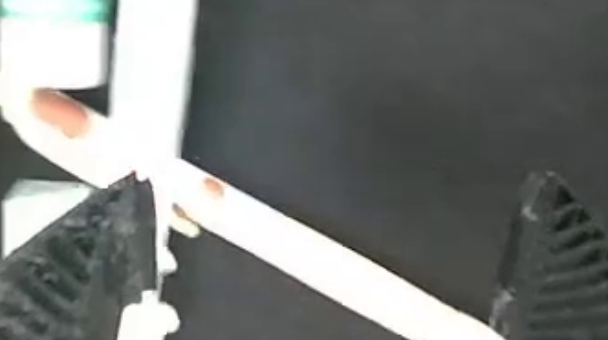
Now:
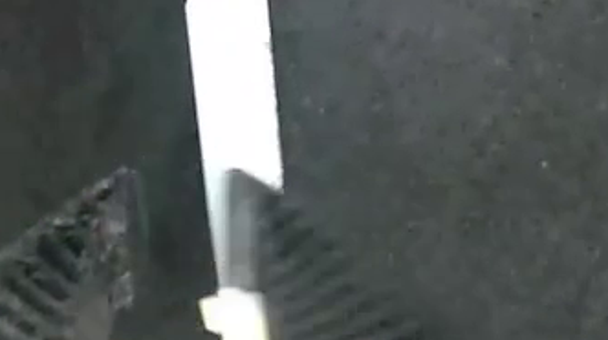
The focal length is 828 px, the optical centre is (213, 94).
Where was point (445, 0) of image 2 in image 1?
out of view
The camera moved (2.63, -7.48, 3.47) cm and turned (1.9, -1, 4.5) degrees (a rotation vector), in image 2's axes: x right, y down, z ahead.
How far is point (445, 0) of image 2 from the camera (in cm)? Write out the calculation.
Match in image 1: out of view, so can't triangulate
Depth ≈ 13.5 cm
